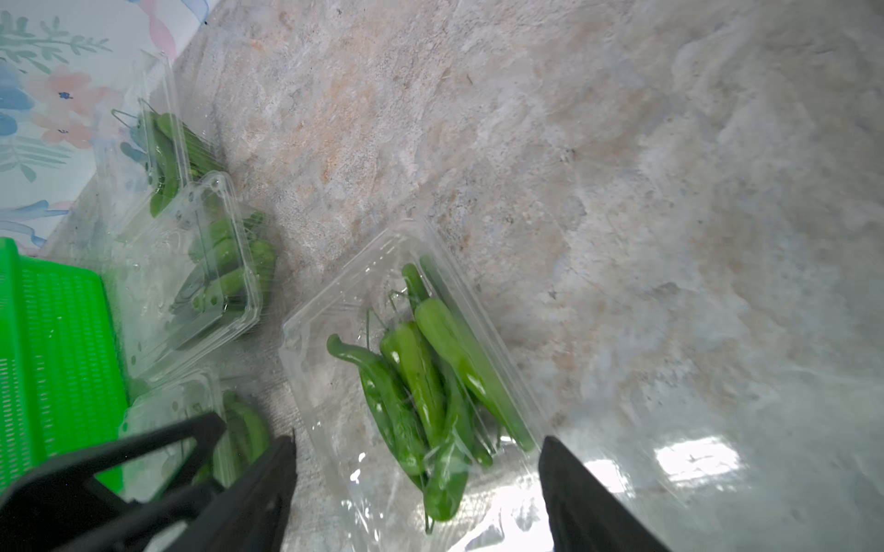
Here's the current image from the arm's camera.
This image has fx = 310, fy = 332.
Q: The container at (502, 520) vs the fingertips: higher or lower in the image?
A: Lower.
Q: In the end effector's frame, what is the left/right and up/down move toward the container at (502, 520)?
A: 5.2 cm to the right; 14.1 cm down.
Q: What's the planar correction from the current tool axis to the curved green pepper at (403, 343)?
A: 1.5 cm to the left; 4.4 cm down.
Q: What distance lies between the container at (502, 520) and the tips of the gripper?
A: 16.0 cm.
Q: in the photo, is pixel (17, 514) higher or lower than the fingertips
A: Lower.
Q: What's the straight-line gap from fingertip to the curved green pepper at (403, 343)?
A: 11.6 cm.
